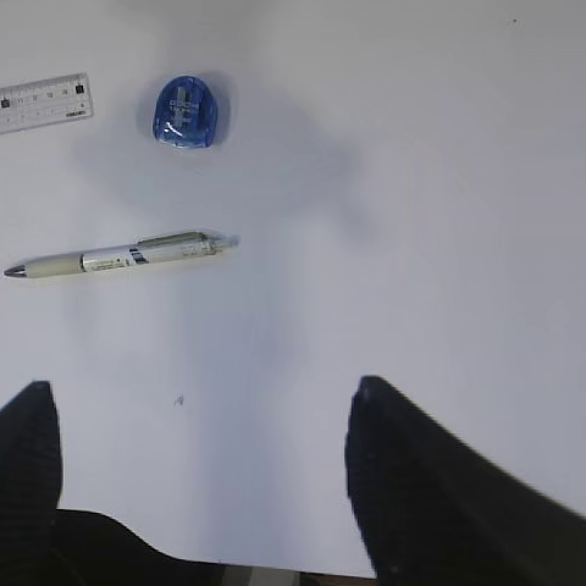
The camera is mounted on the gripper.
Distance from the claw tips to the ruler is estimated at 0.328 m.
In the gripper's forward direction, the gap from the tips to the pen at (187, 244) measures 0.237 m.
Lining my fingers up with the pen at (187, 244) takes a sideways move of 0.003 m to the left.
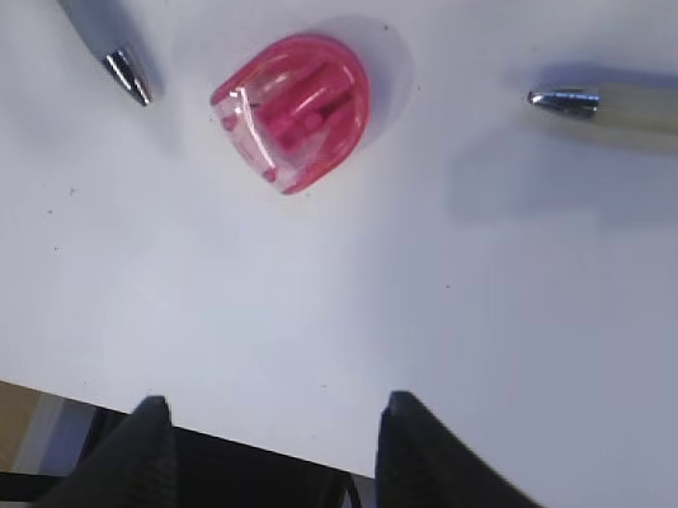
Distance from the claw tips to the pink sharpener is estimated at 0.084 m.
In the gripper's forward direction, the gap from the tips to the pen at (615, 104) measures 0.062 m.
Lining my fingers up with the pen at (615, 104) takes a sideways move of 0.089 m to the right.
